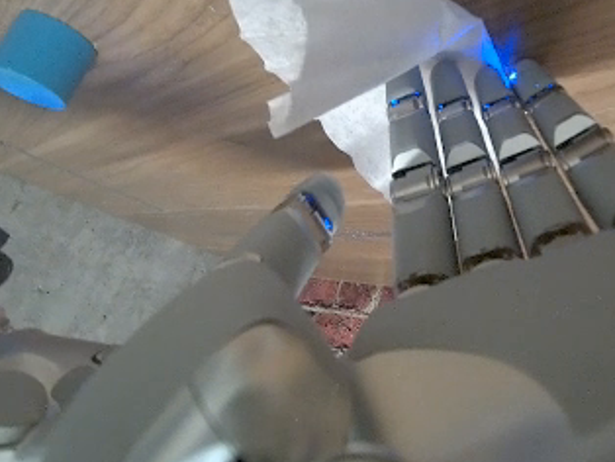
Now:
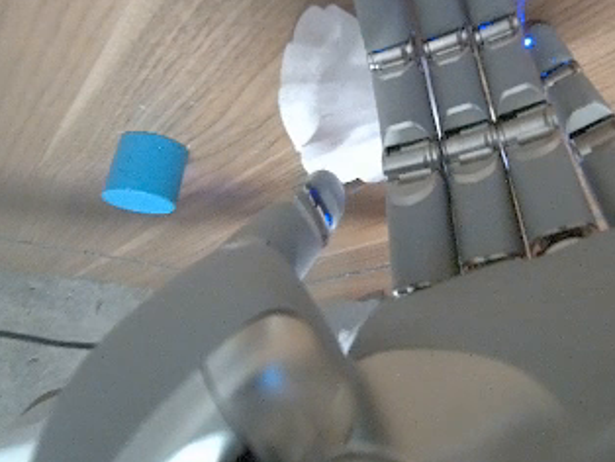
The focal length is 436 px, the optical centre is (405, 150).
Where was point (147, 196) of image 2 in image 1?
[31, 82]
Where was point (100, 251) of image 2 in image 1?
[19, 146]
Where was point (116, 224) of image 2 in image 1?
[30, 118]
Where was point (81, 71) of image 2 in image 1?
out of view
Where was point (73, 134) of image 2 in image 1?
out of view
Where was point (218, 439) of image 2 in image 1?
moved
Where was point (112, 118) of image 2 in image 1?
out of view
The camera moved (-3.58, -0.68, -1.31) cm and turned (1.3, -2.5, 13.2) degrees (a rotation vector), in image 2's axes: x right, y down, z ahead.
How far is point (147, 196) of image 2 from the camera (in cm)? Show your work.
Match in image 1: (31, 82)
Lens distortion: small
With the camera's turn undone = (31, 82) rotated by (-1.3, 2.5, -13.2) degrees = (59, 176)
Shift in x = 59 - 147 = -88 px
Pixels from centre = 59 - 405 = -346 px
Depth = (focal length * move right - pixels from centre * move ahead) / shift = (436 * (-3.58) - (-346) * (-1.31)) / (-88) = (-1560.88 - 453.26) / (-88) = -2014.14 / (-88) = 22.9 cm
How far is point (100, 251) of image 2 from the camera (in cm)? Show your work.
Match in image 1: (19, 146)
Lens distortion: small, but non-square pixels can throw off triangulation
Depth ~ 50.7 cm
